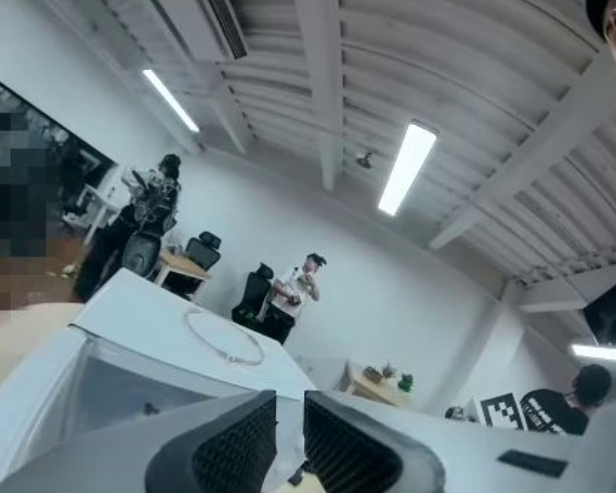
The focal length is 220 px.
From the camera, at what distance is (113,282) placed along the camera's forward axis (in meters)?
0.30

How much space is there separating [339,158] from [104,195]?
4.00 m

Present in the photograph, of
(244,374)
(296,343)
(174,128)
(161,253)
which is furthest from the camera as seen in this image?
(174,128)

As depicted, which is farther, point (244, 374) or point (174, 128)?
point (174, 128)

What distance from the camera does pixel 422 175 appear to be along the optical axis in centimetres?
242.3

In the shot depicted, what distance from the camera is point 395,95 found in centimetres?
177.8

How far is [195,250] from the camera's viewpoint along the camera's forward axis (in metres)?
2.89

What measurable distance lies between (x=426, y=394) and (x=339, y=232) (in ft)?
8.59

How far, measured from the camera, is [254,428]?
0.239ft

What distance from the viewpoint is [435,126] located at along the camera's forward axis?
1806 mm

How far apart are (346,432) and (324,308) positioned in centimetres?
302.7

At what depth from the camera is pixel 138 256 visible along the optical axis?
5.341ft

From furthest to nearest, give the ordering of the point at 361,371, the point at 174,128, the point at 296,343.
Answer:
the point at 174,128 > the point at 296,343 > the point at 361,371

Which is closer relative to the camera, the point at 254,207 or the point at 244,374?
the point at 244,374

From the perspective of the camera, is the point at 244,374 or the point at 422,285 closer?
the point at 244,374

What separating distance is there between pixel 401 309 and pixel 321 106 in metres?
2.60

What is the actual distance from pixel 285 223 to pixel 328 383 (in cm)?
240.7

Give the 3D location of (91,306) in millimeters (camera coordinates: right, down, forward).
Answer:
(-268, 64, 200)

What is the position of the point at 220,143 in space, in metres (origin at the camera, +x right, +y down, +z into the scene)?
(-1.609, -1.991, 3.965)

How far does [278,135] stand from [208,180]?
146.5 cm

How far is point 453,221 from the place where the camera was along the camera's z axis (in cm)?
237.7

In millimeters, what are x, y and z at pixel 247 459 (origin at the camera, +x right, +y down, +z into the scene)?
(-24, 87, 65)

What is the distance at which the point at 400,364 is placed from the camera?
2.65 m
